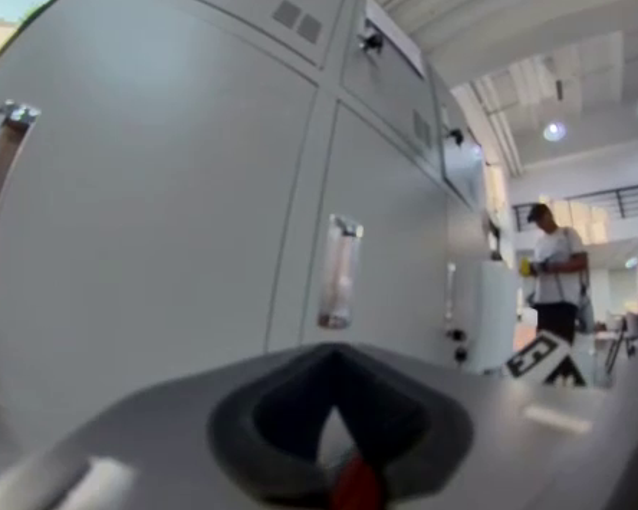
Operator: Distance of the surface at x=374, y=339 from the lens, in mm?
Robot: Approx. 239 millimetres
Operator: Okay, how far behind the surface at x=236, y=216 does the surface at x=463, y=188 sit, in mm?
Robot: Approx. 307 millimetres
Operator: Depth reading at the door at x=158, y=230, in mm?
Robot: Approx. 123 millimetres
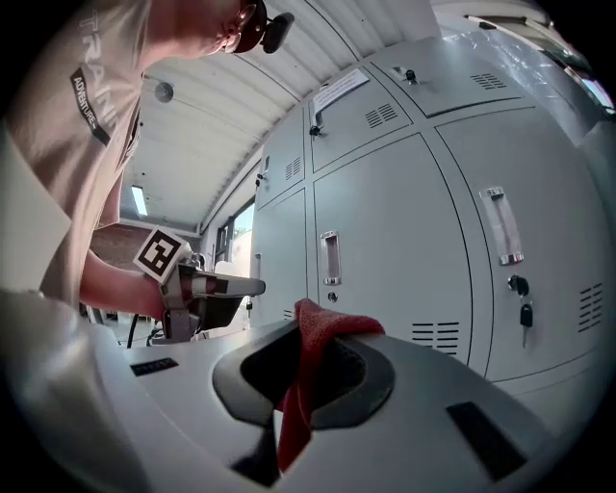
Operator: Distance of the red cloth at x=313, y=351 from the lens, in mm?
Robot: Approx. 79 millimetres
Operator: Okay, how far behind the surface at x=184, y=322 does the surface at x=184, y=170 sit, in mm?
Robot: Approx. 1716 millimetres
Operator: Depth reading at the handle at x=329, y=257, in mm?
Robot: Approx. 291 millimetres
